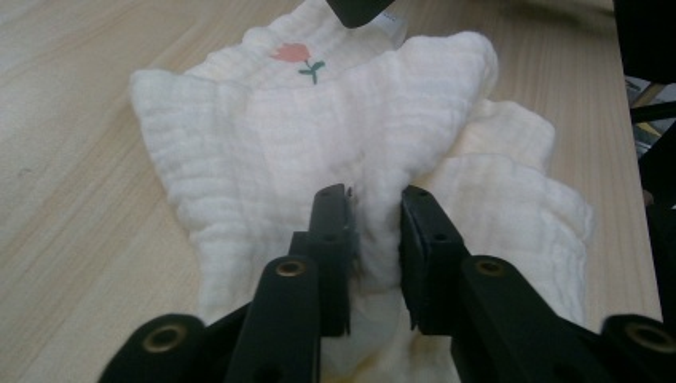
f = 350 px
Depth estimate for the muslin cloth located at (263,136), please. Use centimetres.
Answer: 12.0 centimeters.
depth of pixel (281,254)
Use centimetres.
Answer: 9.6 centimeters.
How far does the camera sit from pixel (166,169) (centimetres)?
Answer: 10.3 centimeters.
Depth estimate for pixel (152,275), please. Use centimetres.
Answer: 10.8 centimeters.
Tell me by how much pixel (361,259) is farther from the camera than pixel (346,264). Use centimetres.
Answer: 2.0 centimeters.
